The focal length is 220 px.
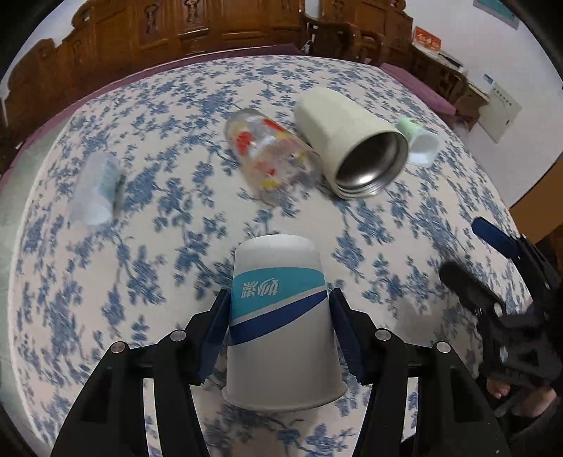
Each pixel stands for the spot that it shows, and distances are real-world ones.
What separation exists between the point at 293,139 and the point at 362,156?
0.096 meters

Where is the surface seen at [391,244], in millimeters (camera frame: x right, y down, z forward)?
(116, 6, 206)

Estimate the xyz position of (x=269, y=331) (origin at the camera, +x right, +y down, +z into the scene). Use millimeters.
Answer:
(-5, 40, 89)

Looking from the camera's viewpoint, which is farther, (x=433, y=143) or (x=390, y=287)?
(x=433, y=143)

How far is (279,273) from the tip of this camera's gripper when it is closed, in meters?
0.033

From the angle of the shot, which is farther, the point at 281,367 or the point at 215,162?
the point at 215,162

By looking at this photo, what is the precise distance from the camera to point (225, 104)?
0.299 metres

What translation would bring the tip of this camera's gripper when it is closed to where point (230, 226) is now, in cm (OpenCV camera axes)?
(-4.7, -4.6, 6.9)

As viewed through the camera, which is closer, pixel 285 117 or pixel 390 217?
pixel 390 217

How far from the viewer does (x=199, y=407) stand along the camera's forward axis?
125mm

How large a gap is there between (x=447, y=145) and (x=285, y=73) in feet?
1.279

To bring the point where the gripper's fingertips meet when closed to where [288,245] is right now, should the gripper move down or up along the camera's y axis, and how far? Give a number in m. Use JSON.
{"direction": "up", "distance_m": 0.031}

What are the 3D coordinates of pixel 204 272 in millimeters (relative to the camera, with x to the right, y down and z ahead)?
(-66, 30, 177)

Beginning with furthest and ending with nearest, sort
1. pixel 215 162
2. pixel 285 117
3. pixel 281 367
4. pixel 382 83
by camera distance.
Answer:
pixel 382 83, pixel 285 117, pixel 215 162, pixel 281 367

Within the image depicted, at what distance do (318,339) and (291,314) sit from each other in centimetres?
1.8

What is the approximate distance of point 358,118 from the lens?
0.164 metres

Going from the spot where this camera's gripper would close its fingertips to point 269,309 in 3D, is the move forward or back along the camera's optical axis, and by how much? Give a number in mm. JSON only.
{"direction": "back", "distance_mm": 37}

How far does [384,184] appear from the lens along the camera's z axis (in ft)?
0.722

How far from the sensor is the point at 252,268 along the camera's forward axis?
0.352 feet

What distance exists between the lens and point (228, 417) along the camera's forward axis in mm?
124

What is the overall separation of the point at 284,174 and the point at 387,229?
127 millimetres

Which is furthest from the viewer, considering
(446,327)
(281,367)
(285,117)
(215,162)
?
(285,117)

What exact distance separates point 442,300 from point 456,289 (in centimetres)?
11.2

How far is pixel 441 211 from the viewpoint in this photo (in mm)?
237

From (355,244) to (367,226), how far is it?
0.091ft

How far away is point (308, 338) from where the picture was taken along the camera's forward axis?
89mm

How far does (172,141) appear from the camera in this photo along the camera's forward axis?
0.250m
